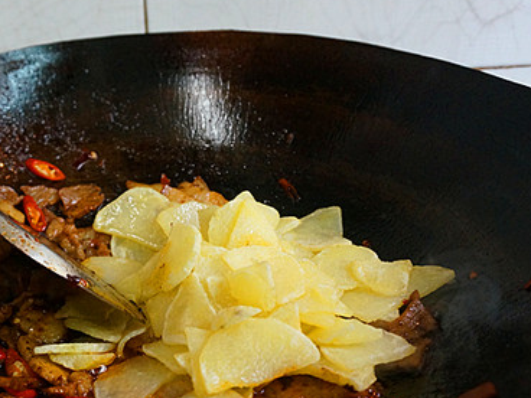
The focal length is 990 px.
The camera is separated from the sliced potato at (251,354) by 38.7 cm.
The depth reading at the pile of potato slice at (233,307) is 39.7 cm.
